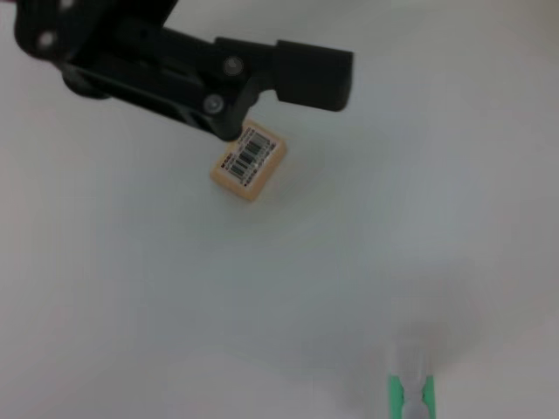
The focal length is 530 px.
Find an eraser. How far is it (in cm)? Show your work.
Position in the image: (245, 168)
Edge pixels: (230, 189), (269, 130)
Size in pixels = sqrt((269 - 230)**2 + (189 - 130)**2) = 71 px
True size ~ 3.2 cm
Distance = focal length * true size / size in pixels = 530 * 3.2 / 71 = 23.9 cm
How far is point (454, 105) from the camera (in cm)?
24.4
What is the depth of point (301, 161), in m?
0.25
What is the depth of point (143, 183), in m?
0.25
